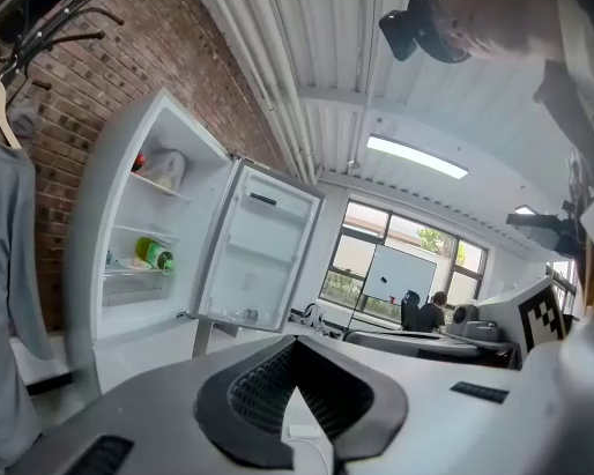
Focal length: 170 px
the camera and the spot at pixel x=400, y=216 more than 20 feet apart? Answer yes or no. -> No
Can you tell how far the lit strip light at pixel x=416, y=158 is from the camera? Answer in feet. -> Maybe 5.4 feet.
